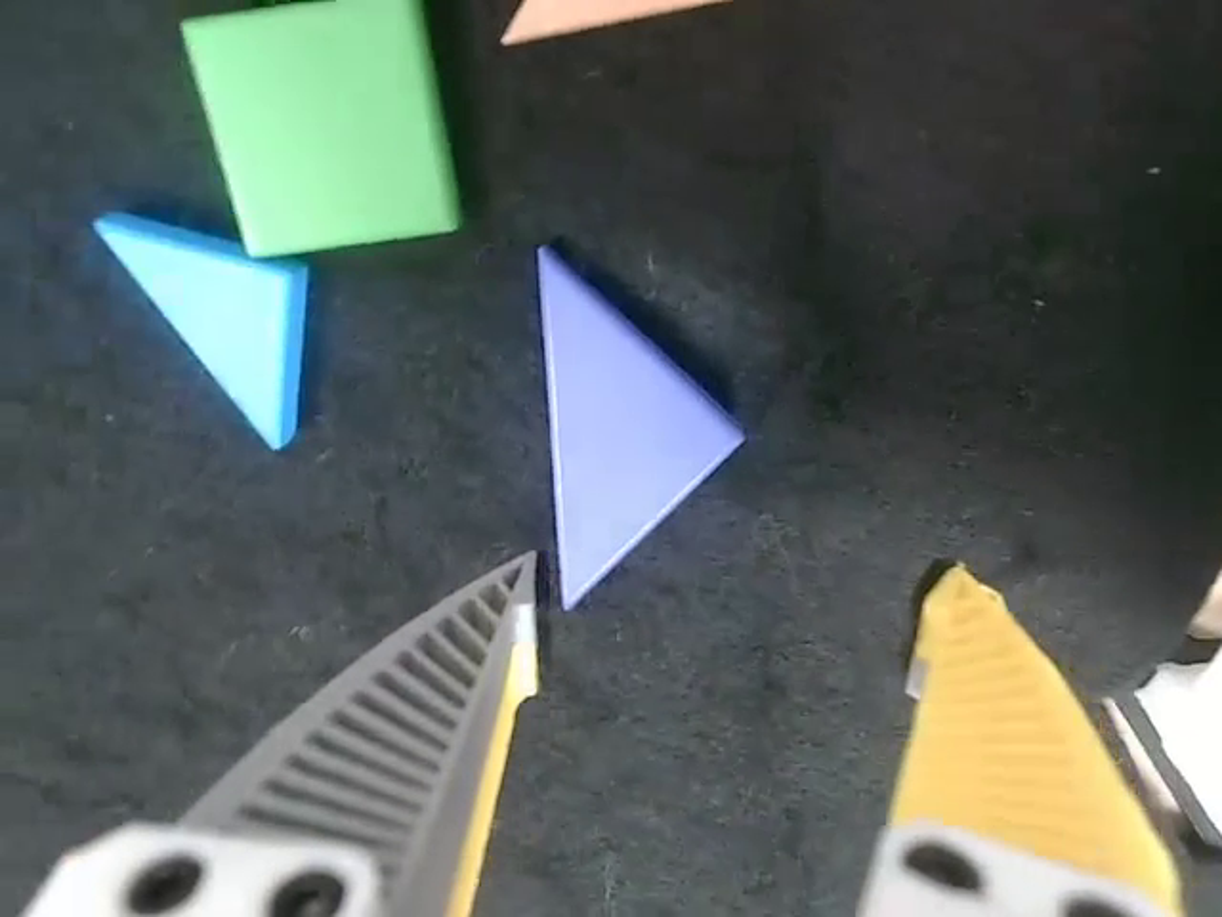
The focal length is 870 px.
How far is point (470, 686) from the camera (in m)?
0.101
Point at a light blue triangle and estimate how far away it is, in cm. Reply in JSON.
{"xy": [220, 325], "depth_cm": 15.4}
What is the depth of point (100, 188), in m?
0.156
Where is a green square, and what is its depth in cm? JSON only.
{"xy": [325, 125], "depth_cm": 14.0}
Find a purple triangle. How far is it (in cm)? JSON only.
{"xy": [621, 421], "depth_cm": 15.9}
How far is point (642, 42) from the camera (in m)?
0.142
